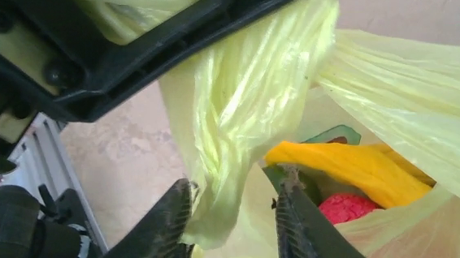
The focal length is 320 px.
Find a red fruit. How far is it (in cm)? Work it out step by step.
Location: (345, 208)
Edges: (345, 193), (354, 219)
Span in the image = sqrt((354 - 345)**2 + (219 - 193)**2) = 28 px
Real span ~ 2.0 cm
Distance from the camera = focal length * real span / span in the image = 320 * 2.0 / 28 = 22.9 cm
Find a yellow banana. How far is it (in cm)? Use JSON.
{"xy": [340, 168], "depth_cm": 24.3}
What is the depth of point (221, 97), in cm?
10.6
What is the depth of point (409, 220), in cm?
24.2
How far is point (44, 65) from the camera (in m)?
0.09
